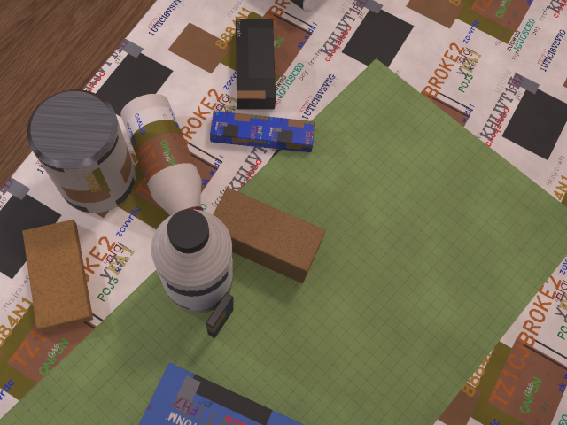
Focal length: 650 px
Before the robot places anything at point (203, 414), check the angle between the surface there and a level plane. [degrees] 0
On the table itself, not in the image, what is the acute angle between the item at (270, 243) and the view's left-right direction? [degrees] 24
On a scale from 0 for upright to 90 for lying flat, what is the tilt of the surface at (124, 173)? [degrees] 0
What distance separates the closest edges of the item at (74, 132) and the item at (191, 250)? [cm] 7.4
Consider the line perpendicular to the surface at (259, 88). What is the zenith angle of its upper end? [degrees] 0
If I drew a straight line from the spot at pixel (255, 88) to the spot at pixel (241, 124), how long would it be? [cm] 4.1
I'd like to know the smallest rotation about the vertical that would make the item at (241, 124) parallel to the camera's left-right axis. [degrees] 5
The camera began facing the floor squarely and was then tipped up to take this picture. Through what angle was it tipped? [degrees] 21
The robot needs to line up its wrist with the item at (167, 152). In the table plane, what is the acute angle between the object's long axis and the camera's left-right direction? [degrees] 67
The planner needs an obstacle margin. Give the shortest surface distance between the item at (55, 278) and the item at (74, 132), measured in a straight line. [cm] 1.3
